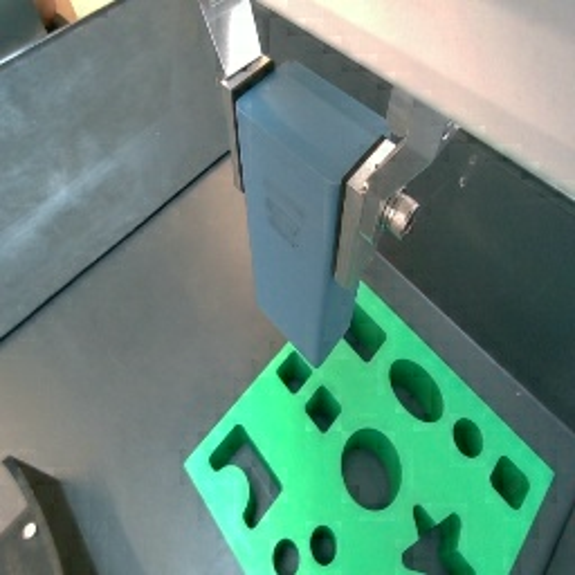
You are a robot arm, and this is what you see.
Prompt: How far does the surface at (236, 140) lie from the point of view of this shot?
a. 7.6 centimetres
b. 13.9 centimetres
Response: b

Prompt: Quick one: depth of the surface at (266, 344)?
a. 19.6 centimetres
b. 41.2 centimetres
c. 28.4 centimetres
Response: b

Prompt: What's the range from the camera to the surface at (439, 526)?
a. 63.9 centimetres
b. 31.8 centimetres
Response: b

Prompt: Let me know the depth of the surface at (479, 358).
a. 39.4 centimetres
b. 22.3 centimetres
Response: a

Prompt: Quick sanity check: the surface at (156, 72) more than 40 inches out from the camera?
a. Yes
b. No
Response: b

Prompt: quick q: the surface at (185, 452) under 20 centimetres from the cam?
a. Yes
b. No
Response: b

